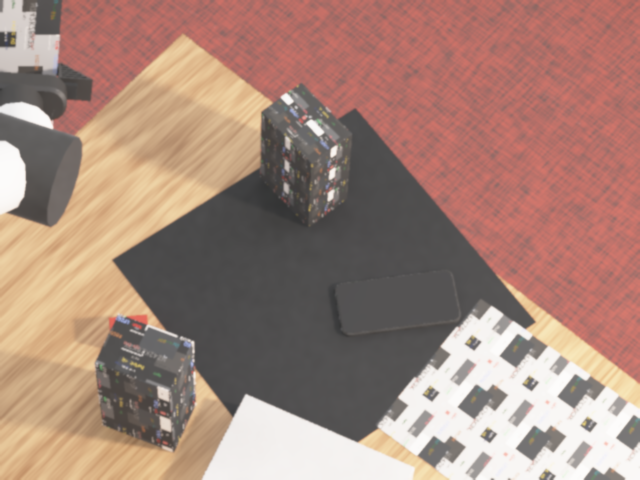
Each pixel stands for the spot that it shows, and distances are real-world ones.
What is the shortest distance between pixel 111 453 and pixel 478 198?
1.31 metres

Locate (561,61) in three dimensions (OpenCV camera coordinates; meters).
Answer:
(0.412, -0.304, 4.051)

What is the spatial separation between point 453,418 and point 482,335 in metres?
0.11

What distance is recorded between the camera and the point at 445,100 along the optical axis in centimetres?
400.9

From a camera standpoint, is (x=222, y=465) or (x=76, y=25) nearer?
(x=222, y=465)

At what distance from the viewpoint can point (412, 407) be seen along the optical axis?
9.166 feet

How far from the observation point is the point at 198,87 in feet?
9.80

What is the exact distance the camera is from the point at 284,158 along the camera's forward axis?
2.82 metres

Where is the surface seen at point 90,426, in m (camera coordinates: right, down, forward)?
(-0.268, 0.218, 2.773)

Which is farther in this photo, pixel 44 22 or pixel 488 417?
pixel 488 417

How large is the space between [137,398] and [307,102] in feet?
1.35

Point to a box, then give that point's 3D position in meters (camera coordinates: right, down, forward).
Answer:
[146, 382], at (-0.190, 0.156, 2.606)

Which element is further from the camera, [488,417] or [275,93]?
[275,93]

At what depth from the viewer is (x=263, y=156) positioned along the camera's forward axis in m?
2.87

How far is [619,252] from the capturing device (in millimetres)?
3887

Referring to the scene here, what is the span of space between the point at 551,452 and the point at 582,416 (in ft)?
0.20

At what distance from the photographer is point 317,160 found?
9.054 ft

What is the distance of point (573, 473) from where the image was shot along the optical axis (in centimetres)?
276.2
